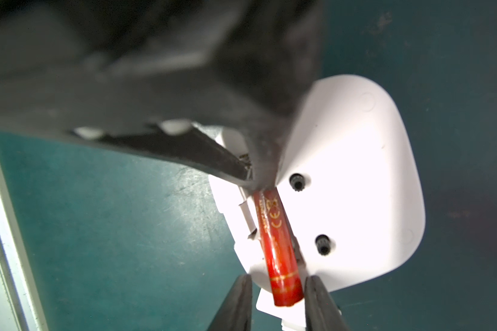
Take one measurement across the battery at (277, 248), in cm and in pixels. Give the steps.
Physical size ≈ 1.3 cm
Opposite edges: (263, 251), (292, 245)
Size in the image = √((292 − 263)² + (251 − 245)²) = 30 px
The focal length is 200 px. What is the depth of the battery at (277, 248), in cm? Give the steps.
Distance = focal length × physical size ÷ size in the image = 200 × 1.3 ÷ 30 = 8.7 cm
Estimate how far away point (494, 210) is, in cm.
13.0
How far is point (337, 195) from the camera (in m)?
0.10
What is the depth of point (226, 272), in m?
0.15
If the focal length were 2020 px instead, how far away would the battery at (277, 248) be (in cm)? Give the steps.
Distance = focal length × physical size ÷ size in the image = 2020 × 1.3 ÷ 30 = 87.5 cm
